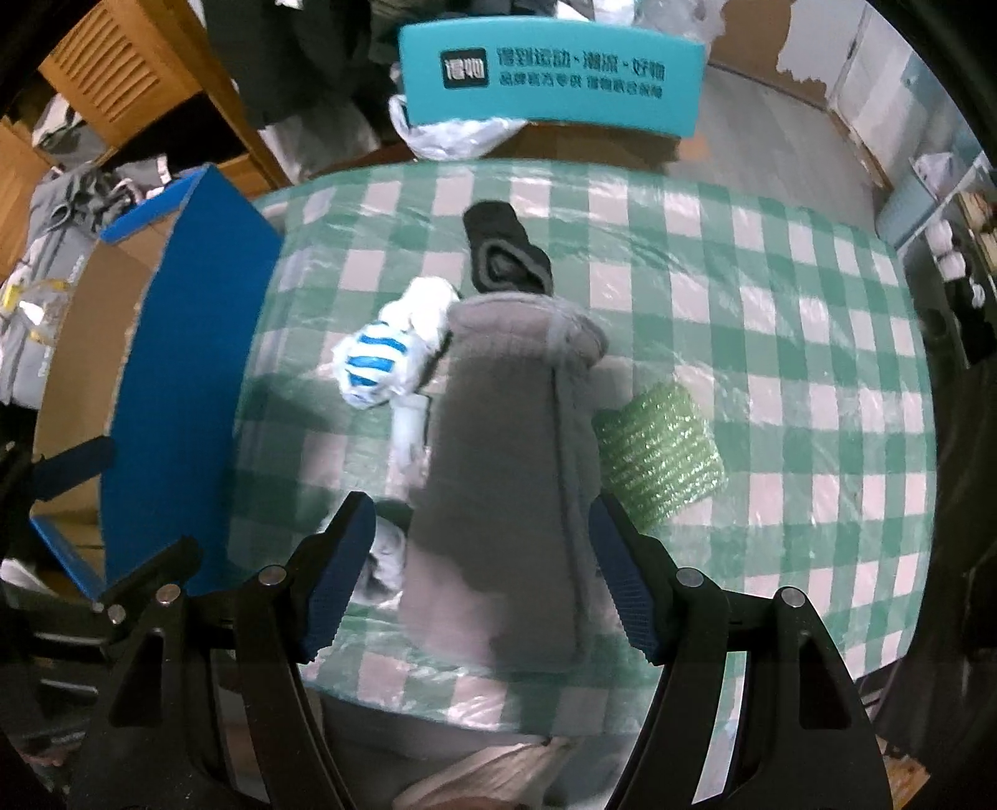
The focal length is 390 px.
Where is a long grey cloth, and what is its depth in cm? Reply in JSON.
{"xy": [500, 564], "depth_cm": 18.4}
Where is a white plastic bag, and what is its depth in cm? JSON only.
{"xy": [452, 139], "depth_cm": 37.4}
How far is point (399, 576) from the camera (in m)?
0.201
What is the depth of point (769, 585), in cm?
18.2
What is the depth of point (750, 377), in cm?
22.3
